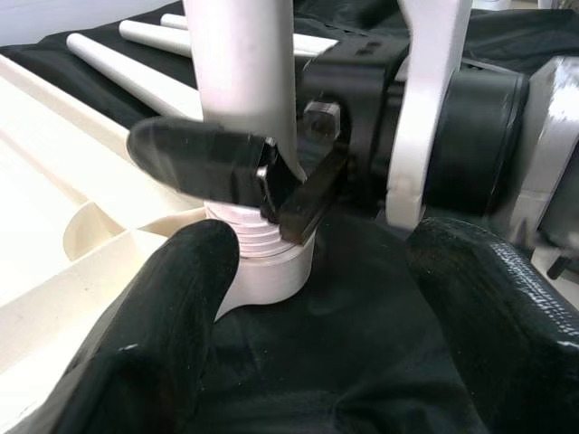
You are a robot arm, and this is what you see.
Operator: What's the camera depth reading for the corner socket? If it isn't there, say "None".
Robot: 6.7 inches
